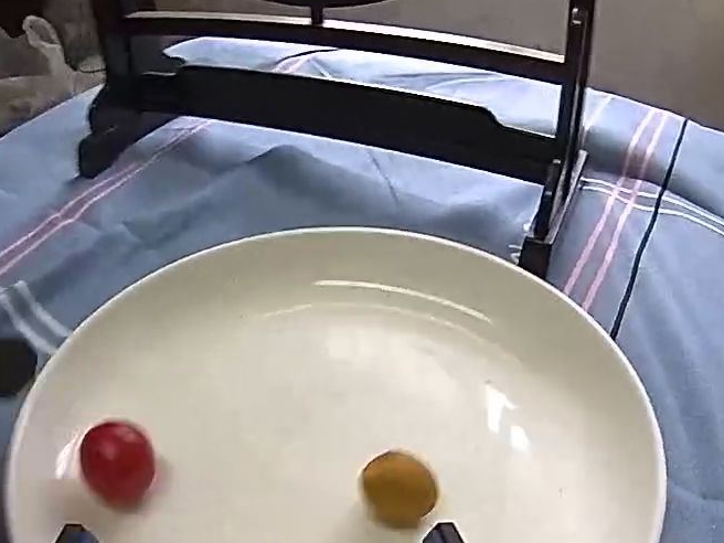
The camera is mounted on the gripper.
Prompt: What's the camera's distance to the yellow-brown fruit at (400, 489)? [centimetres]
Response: About 24 centimetres.

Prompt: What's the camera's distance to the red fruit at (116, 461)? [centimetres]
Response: About 25 centimetres.

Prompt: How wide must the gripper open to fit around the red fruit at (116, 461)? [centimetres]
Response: About 3 centimetres.

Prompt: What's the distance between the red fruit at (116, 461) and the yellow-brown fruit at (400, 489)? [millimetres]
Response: About 105 millimetres.

